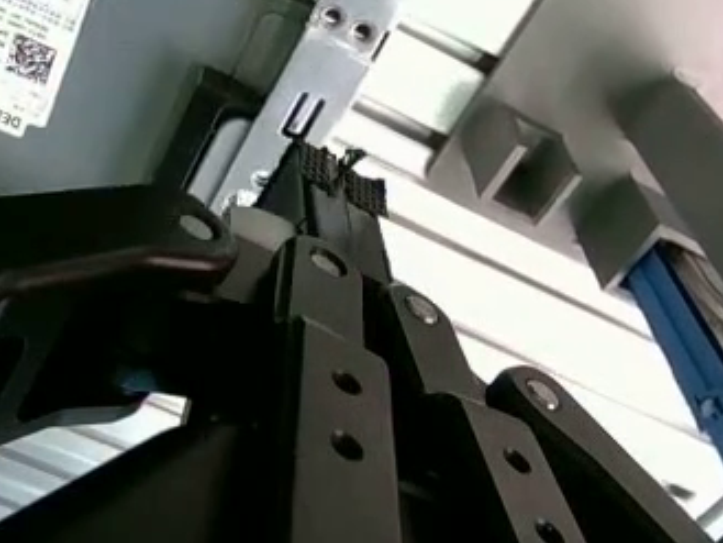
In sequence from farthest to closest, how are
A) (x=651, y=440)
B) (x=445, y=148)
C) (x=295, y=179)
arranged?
(x=651, y=440), (x=445, y=148), (x=295, y=179)

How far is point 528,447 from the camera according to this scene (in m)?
0.102

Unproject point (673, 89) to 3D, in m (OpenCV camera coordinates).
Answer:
(0.124, -0.073, 0.362)

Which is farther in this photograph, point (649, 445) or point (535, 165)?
point (649, 445)

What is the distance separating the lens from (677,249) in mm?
366

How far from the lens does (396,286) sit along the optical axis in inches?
5.25

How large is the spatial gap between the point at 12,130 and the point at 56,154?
1.2 centimetres

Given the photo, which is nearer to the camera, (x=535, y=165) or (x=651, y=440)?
(x=535, y=165)

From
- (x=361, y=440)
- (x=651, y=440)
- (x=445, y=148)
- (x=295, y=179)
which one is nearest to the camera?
(x=361, y=440)

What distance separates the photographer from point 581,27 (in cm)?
35.3

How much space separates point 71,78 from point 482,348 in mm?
292

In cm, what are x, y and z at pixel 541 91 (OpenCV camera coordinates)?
(7.3, -7.4, 36.7)

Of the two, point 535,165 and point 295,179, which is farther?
point 535,165

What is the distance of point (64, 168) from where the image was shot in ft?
0.688

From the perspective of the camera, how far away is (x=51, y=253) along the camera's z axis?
0.091 metres

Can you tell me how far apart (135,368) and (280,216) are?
47mm

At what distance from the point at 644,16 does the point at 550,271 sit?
0.124 metres

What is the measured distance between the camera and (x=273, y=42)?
194mm

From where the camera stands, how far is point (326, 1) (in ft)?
0.577

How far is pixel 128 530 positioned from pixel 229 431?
0.065 feet

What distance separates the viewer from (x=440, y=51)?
361mm

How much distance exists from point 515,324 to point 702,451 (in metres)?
0.140

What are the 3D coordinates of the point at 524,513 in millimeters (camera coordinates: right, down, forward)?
(16, 24, 87)
